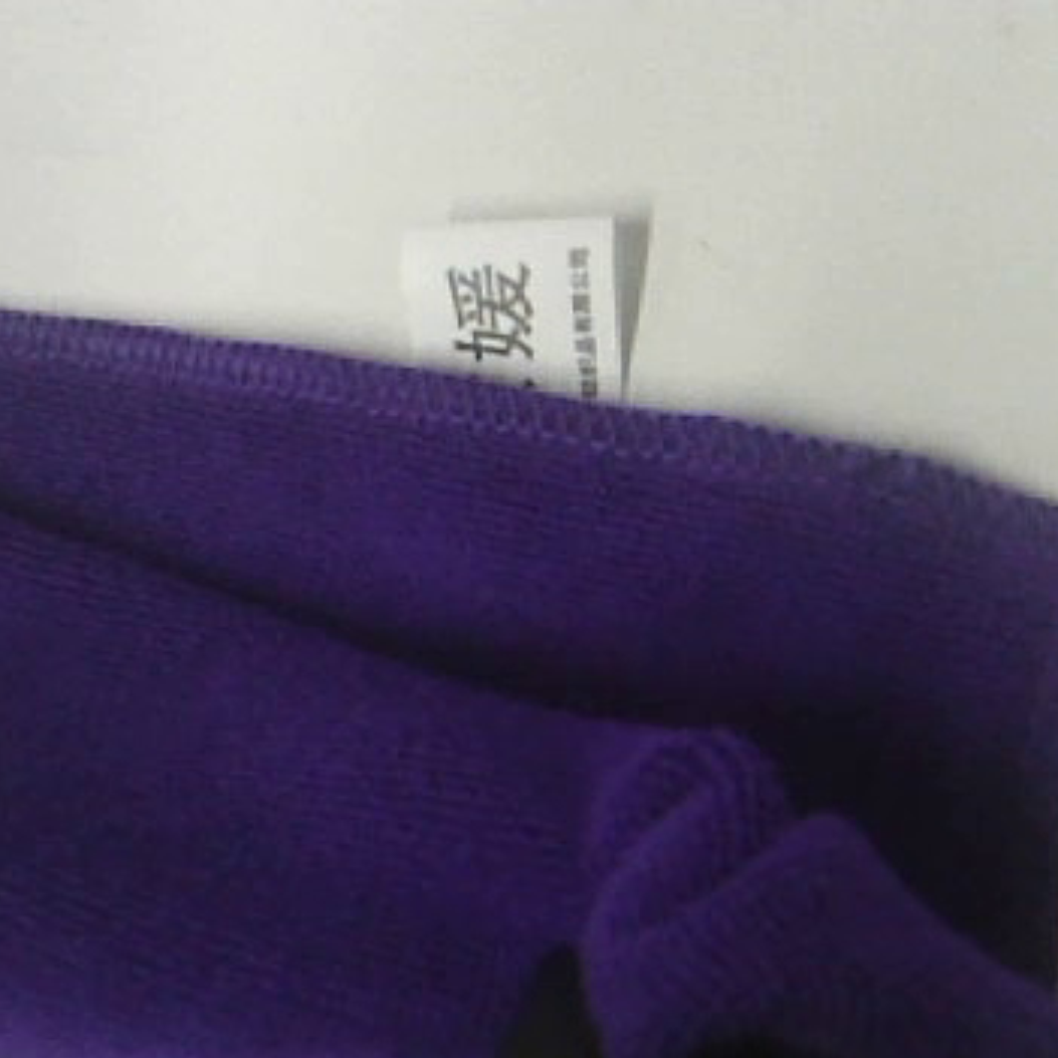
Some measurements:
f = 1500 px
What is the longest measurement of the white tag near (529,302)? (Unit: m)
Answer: 0.023 m.
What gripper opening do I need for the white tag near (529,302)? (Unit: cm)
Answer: 1.6 cm.
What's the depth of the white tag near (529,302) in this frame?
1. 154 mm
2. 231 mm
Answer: 1
